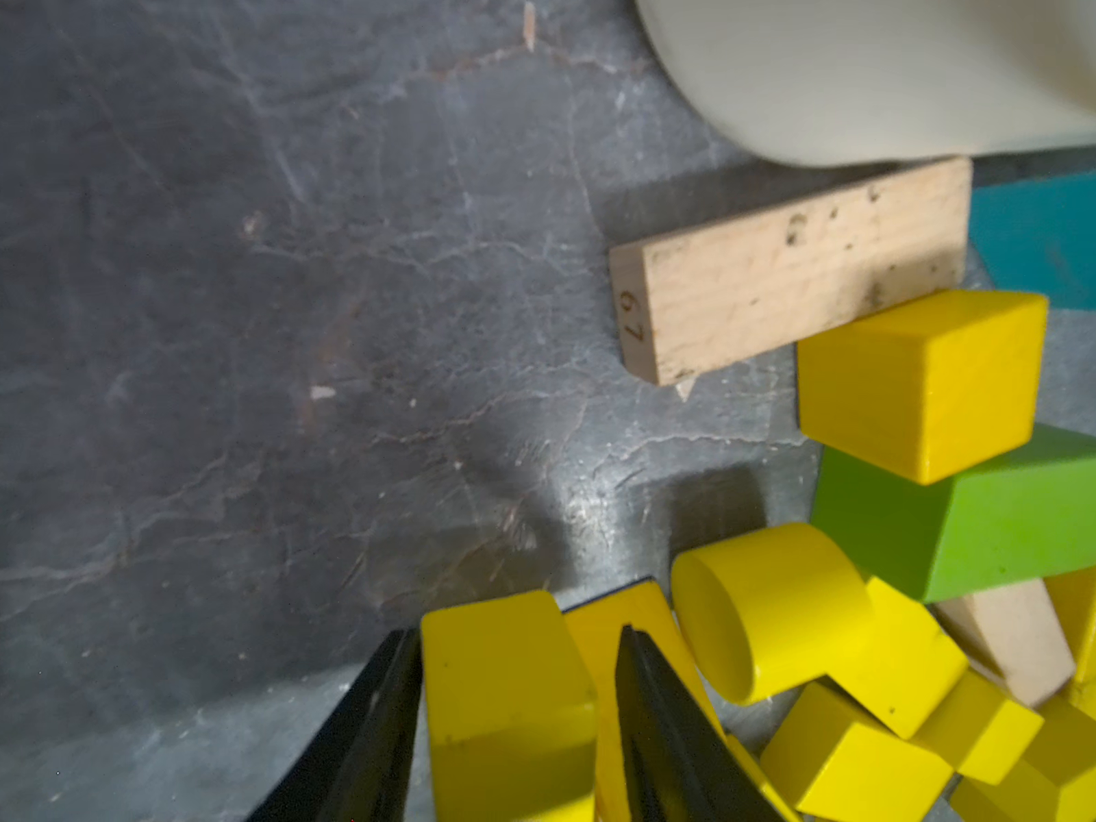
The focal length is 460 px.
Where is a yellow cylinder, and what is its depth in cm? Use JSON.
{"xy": [770, 594], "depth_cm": 9.5}
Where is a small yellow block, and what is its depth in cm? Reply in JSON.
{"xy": [980, 731], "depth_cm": 12.8}
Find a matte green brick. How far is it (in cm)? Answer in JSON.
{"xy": [1016, 520], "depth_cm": 9.8}
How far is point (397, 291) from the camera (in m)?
0.082
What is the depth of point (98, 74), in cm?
6.4
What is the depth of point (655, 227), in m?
0.092
